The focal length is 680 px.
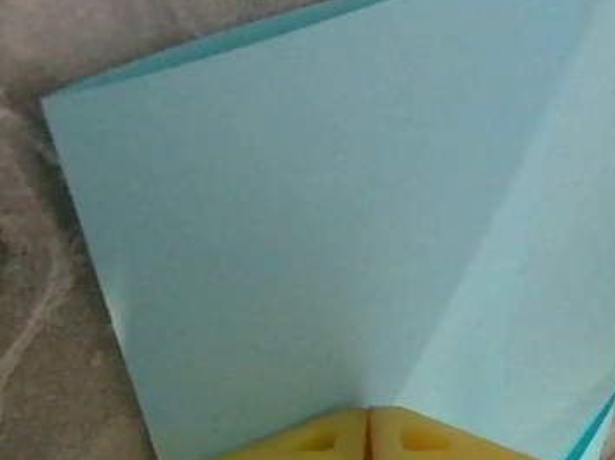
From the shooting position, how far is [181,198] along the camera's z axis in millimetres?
69

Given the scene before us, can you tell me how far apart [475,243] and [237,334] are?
4.2 cm

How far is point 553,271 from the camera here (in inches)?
4.73

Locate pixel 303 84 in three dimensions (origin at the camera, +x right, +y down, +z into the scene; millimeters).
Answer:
(0, -16, 74)

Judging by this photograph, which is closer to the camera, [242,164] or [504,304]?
[242,164]

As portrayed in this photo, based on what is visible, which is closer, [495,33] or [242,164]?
[242,164]

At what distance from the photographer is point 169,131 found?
0.216 feet

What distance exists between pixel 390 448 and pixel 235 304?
24 mm

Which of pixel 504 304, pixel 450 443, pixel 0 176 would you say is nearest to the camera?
pixel 0 176

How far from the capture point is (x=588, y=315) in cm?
13.5

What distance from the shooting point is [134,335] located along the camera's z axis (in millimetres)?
70

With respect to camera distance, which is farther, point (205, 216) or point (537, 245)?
point (537, 245)

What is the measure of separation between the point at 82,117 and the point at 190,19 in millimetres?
14

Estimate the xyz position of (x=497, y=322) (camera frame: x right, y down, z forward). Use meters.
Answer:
(0.031, 0.015, 0.111)

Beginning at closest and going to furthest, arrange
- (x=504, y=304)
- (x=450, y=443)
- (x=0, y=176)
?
1. (x=0, y=176)
2. (x=450, y=443)
3. (x=504, y=304)

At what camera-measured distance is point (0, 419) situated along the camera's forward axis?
0.209ft

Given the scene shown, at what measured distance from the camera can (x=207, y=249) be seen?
0.072 meters

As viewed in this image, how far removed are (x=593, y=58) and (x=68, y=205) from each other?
0.090 meters

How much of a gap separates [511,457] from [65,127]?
0.057 m

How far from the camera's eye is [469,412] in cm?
11.2

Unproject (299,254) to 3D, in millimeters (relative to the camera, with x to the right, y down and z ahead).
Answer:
(-1, 3, 80)

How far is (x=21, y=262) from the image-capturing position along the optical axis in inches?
2.40
